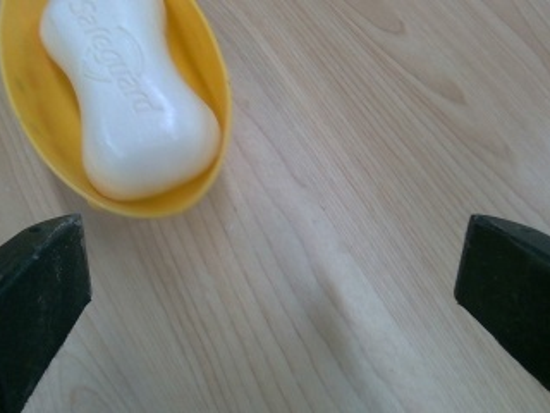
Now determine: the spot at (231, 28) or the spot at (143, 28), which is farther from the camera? the spot at (231, 28)
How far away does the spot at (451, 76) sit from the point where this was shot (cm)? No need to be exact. 20 centimeters
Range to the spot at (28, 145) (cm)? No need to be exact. 18 centimeters
